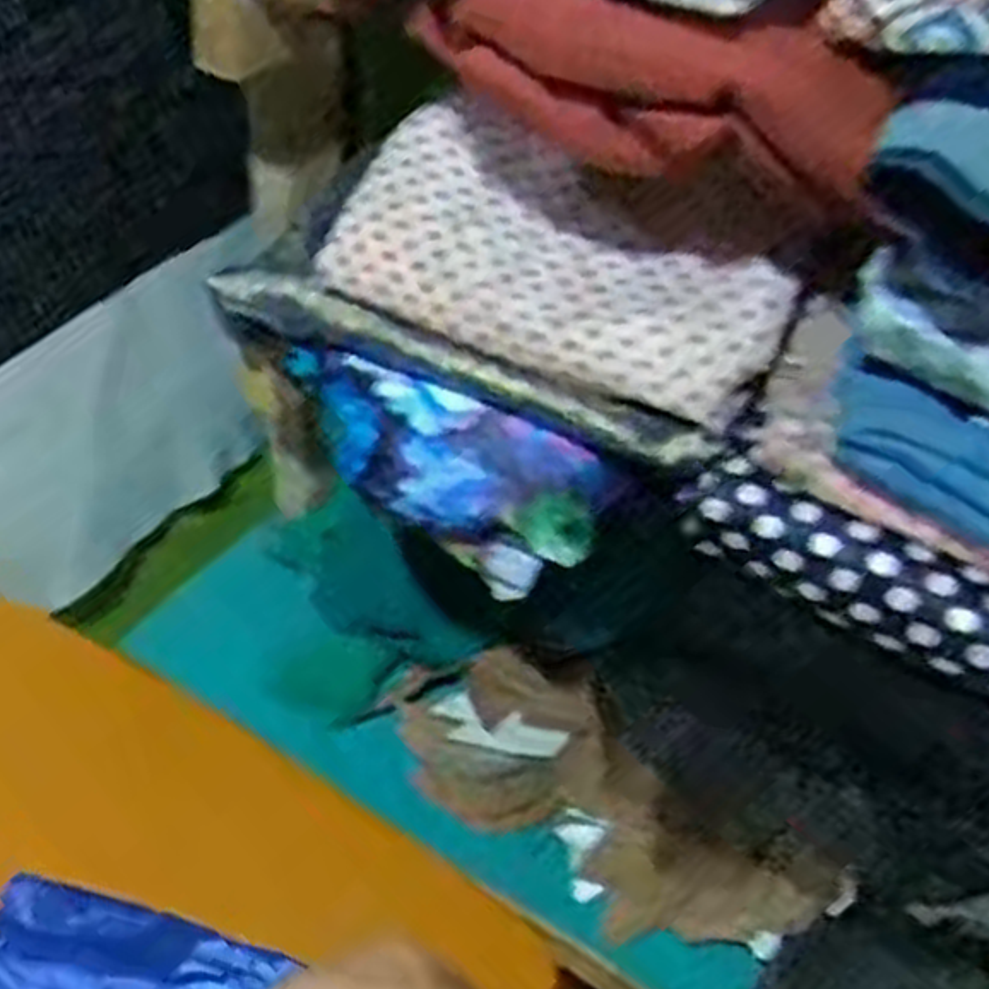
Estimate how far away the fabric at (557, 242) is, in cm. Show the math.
Edges: (356, 185), (789, 320)
Actual size ≈ 24.2 cm
Size in pixels = √((789 - 356)² + (320 - 185)²) = 454 px
Focal length ≈ 1280 px
Distance = focal length × actual size / size in pixels = 1280 × 24.2 / 454 = 68.2 cm
